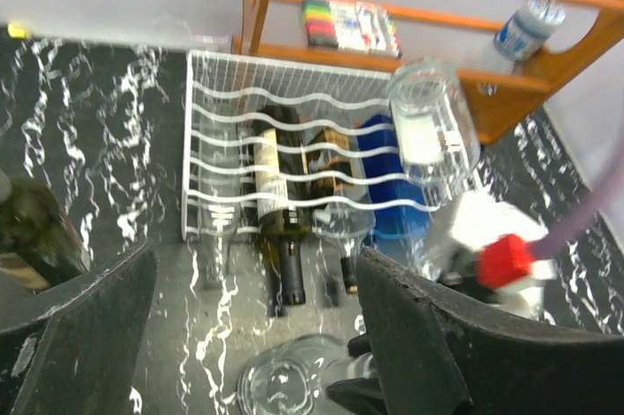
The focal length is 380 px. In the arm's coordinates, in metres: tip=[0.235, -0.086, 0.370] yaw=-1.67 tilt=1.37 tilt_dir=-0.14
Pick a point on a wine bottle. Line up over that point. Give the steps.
Wine bottle: at (17, 229)
Going straight down, the gripper lands at: (196, 357)
Gap right in the image ≈ -0.158 m
Gap up in the image ≈ 0.069 m
Image right, in the arm's axes = (cos(yaw), sin(yaw)) = (cos(-1.67), sin(-1.67)) = (-0.099, -0.995)
Image up, in the arm's axes = (-sin(yaw), cos(yaw)) = (0.995, -0.099)
Move = gap right · image right + gap up · image up = -0.158 · (-0.099, -0.995) + 0.069 · (0.995, -0.099) = (0.084, 0.150) m
Target = tip + move = (0.235, -0.086) + (0.084, 0.150) = (0.319, 0.064) m
Distance to move = √(0.084² + 0.150²) = 0.172 m
Lined up to begin with (within 0.02 m)? 0.172 ≥ 0.02, so no
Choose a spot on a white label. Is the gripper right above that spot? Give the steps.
White label: at (273, 185)
Going straight down, the gripper lands at: (196, 357)
Gap right in the image ≈ 0.080 m
Gap up in the image ≈ 0.207 m
Image right, in the arm's axes = (cos(yaw), sin(yaw)) = (cos(-1.67), sin(-1.67)) = (-0.099, -0.995)
Image up, in the arm's axes = (-sin(yaw), cos(yaw)) = (0.995, -0.099)
Move = gap right · image right + gap up · image up = 0.080 · (-0.099, -0.995) + 0.207 · (0.995, -0.099) = (0.198, -0.100) m
Target = tip + move = (0.235, -0.086) + (0.198, -0.100) = (0.433, -0.186) m
Distance to move = √(0.198² + (-0.100)²) = 0.222 m
Lined up (within 0.02 m)? 0.222 ≥ 0.02, so no
